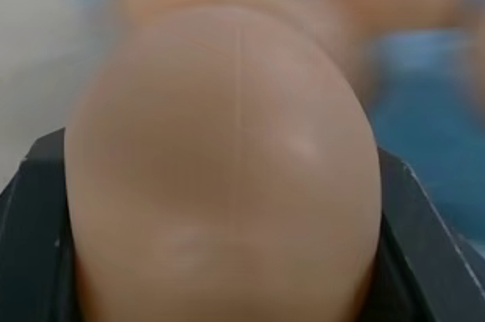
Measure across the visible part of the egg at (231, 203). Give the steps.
Real size ≈ 3.2 cm
Edges: (69, 203), (379, 203)
Apparent size = 379 − 69 = 310 px
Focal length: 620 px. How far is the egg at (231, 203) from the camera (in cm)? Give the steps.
Distance = focal length × real size ÷ apparent size = 620 × 3.2 ÷ 310 = 6.4 cm
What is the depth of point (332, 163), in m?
0.06
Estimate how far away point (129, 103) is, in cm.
6.4
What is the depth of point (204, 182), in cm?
6.2
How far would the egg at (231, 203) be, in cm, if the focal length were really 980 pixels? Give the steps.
Distance = focal length × real size ÷ apparent size = 980 × 3.2 ÷ 310 = 10.1 cm
